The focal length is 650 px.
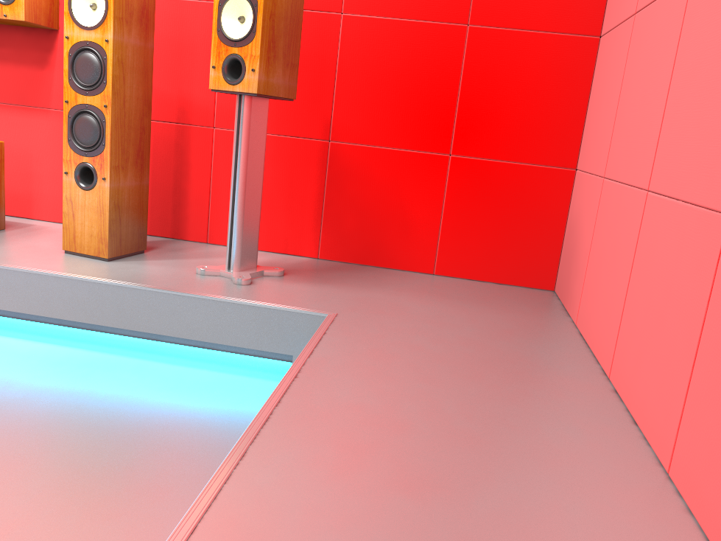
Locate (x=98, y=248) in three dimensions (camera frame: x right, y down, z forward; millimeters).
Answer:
(-952, -79, 2368)

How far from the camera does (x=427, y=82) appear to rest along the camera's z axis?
8.54ft

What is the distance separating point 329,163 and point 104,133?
2.91ft

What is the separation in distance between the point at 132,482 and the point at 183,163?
166 cm

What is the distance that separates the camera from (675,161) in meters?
1.45

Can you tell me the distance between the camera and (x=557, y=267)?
8.78 ft

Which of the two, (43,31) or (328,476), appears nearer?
(328,476)

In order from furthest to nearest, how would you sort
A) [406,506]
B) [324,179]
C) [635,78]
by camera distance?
[324,179] → [635,78] → [406,506]

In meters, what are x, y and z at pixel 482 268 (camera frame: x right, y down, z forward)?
(0.51, -0.01, 2.72)

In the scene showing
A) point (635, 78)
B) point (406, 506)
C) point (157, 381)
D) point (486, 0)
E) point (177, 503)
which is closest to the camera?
point (406, 506)

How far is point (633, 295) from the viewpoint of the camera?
1.61 metres

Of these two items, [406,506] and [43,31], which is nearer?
[406,506]

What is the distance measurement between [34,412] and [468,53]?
6.43 ft

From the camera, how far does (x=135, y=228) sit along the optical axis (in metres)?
2.48

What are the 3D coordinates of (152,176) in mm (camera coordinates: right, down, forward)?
(-906, -410, 2847)

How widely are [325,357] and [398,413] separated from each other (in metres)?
0.33

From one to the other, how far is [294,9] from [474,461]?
1651mm

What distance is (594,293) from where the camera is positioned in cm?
201

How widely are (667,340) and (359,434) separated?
66cm

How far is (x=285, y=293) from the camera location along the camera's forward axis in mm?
2211

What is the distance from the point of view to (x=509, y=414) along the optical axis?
1.44 m

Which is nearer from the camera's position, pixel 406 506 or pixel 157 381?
pixel 406 506

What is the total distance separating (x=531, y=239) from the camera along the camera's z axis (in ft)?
8.75
